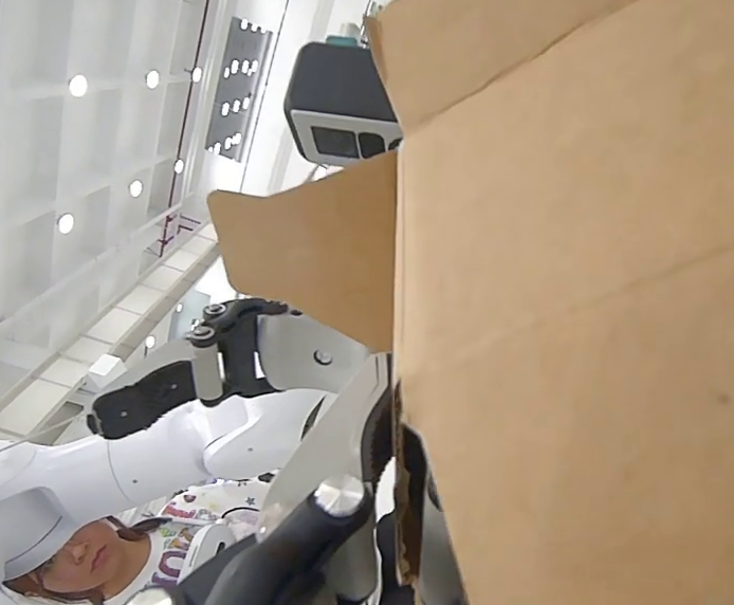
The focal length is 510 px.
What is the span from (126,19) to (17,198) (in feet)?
6.819

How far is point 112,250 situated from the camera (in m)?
6.498

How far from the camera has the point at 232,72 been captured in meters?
6.618

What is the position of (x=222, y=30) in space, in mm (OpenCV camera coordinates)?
(-1737, -3304, 6483)

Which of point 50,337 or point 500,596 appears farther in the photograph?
point 50,337

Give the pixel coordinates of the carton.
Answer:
(712, 347)

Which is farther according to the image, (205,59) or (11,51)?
(205,59)

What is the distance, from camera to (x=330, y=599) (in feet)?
0.249

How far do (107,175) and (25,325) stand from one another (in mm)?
1864

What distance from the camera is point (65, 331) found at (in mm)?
6070

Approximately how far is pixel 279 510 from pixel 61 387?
6.508 meters

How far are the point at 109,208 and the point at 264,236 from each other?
6937mm

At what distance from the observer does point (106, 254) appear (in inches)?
252.55

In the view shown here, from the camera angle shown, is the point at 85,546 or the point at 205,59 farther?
the point at 205,59

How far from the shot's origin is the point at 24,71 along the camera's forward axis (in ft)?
15.087

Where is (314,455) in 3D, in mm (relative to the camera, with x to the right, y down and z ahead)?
(-10, 28, 95)

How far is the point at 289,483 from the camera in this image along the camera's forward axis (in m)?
0.091

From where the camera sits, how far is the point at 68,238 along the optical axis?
230.11 inches
